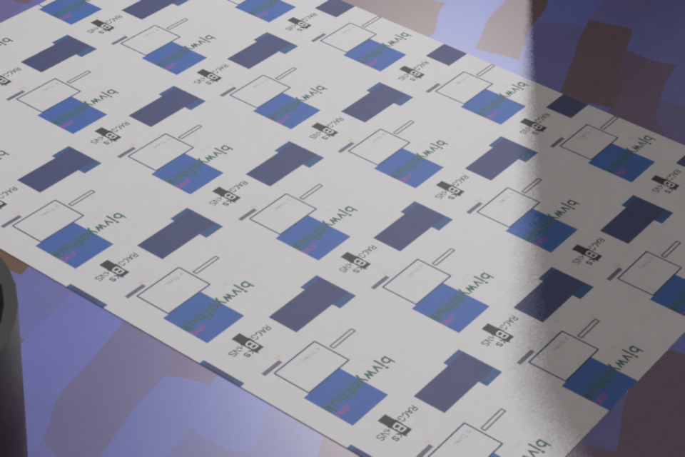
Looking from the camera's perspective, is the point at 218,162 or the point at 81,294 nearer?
the point at 81,294

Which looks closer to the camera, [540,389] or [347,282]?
[540,389]

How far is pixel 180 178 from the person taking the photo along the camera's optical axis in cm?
57.6

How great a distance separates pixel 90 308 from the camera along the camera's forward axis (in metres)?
0.52

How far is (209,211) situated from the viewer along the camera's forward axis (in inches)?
22.12

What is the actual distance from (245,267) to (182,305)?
2.8 cm

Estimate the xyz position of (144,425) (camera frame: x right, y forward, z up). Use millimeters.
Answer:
(-57, 476, -57)

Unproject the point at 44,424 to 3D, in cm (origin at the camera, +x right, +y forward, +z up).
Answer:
(-8.5, 47.4, -5.6)

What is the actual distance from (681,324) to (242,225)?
5.81 inches

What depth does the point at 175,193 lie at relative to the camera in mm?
569

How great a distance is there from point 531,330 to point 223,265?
101 millimetres

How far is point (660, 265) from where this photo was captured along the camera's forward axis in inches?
21.80

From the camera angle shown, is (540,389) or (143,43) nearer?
(540,389)

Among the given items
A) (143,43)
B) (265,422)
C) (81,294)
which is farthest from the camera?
(143,43)

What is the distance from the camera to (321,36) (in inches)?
26.05

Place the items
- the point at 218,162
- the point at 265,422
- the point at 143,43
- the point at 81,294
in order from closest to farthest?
the point at 265,422, the point at 81,294, the point at 218,162, the point at 143,43

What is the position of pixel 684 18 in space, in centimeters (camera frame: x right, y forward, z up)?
(14.3, 69.4, 8.8)

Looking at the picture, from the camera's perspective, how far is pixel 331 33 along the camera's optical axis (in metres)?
0.66

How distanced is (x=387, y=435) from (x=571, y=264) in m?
0.11

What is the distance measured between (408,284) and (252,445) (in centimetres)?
9.1

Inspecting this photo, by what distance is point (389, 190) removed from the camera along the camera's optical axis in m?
0.58

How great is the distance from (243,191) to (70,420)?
12.6 centimetres

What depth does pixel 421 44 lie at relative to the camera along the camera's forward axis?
0.66 meters
